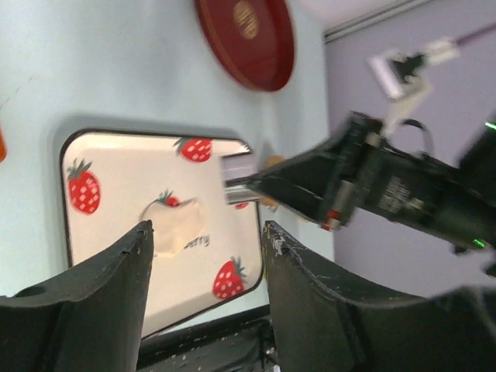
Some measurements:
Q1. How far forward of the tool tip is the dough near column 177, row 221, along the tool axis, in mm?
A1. 192 mm

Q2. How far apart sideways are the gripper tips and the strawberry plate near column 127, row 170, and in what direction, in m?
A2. 0.107 m left

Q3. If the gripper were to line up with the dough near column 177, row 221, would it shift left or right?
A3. Left

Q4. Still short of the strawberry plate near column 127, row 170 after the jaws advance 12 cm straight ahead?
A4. Yes

